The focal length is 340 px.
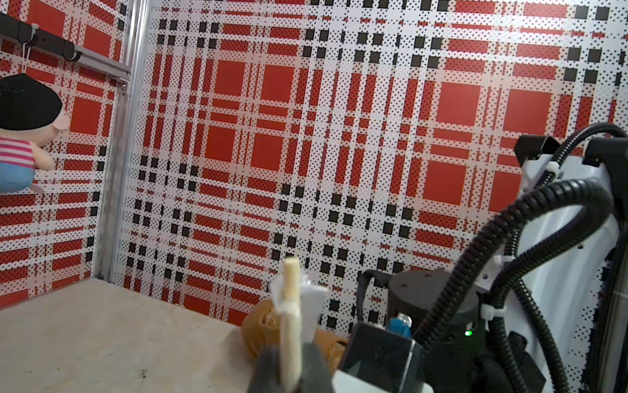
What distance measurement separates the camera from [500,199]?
646 mm

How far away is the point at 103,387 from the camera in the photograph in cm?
44.3

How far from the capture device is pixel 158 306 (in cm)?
67.2

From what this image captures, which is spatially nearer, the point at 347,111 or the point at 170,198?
the point at 347,111

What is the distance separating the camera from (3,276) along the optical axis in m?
0.589

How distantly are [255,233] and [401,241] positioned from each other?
0.304 meters

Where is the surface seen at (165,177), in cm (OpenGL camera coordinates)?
(-35.2, 4.4, -77.0)

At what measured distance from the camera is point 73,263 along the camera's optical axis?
0.722 metres

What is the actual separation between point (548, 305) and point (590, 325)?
42.0cm

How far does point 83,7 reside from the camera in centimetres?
61.6

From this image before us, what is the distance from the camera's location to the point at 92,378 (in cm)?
45.3

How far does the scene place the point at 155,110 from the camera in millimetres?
766

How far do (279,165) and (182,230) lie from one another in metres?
0.275

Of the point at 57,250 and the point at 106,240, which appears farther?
the point at 106,240

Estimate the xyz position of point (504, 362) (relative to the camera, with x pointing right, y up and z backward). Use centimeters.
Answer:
(12.6, -10.2, -24.4)

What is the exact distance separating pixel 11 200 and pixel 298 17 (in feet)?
2.126

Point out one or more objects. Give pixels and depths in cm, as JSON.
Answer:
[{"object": "disposable chopsticks", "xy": [290, 307], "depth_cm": 7.6}]
